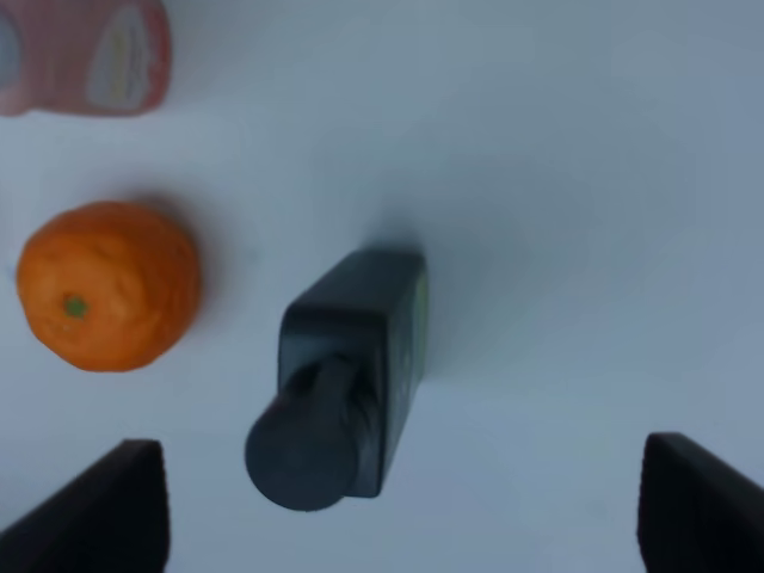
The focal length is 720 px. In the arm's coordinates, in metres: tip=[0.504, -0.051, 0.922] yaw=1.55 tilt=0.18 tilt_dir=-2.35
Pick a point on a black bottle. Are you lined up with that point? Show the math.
Black bottle: pixel (340, 382)
Going straight down, the gripper lands at: (448, 240)
Offset right in the picture: about -0.025 m
Offset up in the picture: about -0.016 m
Picture right, in the arm's axes = (cos(yaw), sin(yaw)) = (cos(1.55), sin(1.55)) = (0.021, 1.000)
Picture up, in the arm's axes = (-sin(yaw), cos(yaw)) = (-1.000, 0.021)
Move = offset right * picture right + offset up * picture up = -0.025 * (0.021, 1.000) + (-0.016) * (-1.000, 0.021) = (0.015, -0.025) m
Target = tip + move = (0.504, -0.051) + (0.015, -0.025) = (0.519, -0.076) m
Length of the move = sqrt(0.015^2 + (-0.025)^2) = 0.029 m
Lined up (within 0.02 m)? 0.029 >= 0.02, so no
